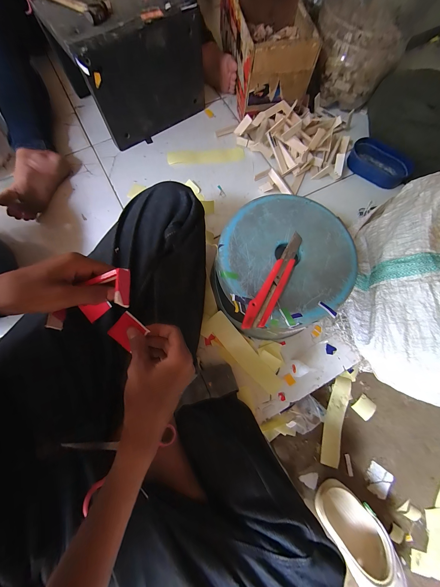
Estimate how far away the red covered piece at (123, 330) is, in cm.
31.8
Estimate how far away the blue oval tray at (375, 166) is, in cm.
61.1
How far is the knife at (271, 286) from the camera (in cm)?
35.7
